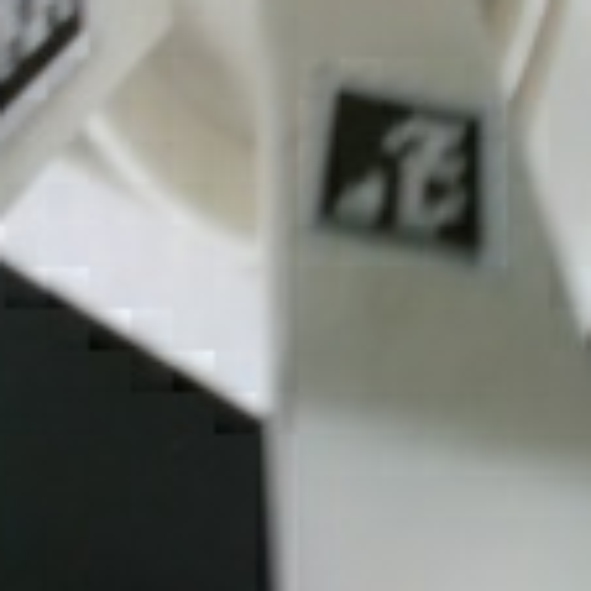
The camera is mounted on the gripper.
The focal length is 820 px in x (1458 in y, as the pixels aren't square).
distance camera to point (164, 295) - 17 centimetres.
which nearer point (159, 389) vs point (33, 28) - Point (33, 28).
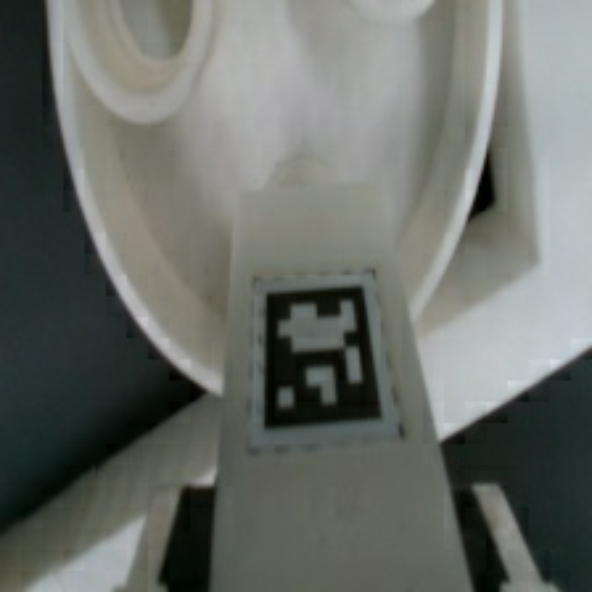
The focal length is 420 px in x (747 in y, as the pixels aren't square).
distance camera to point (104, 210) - 10 centimetres.
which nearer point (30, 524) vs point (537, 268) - Point (537, 268).
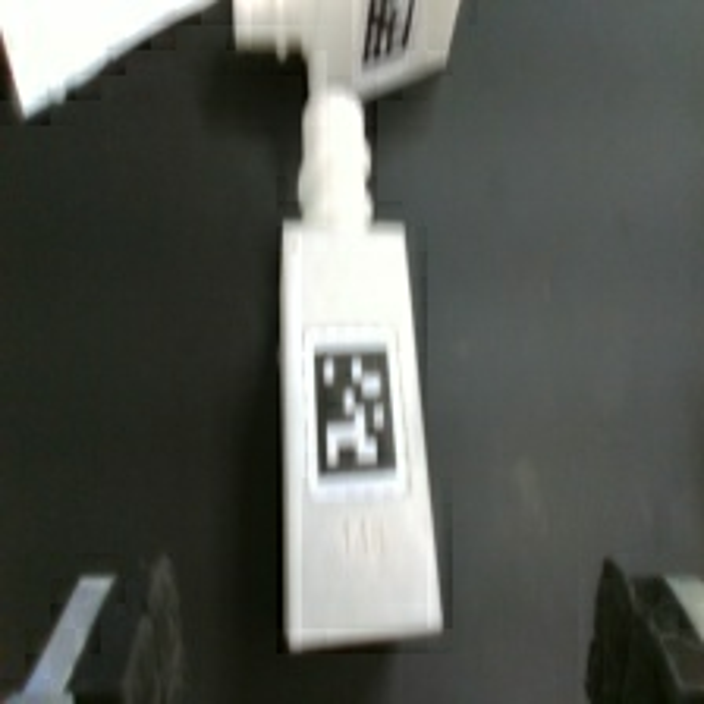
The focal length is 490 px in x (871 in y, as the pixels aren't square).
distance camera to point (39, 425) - 15 centimetres.
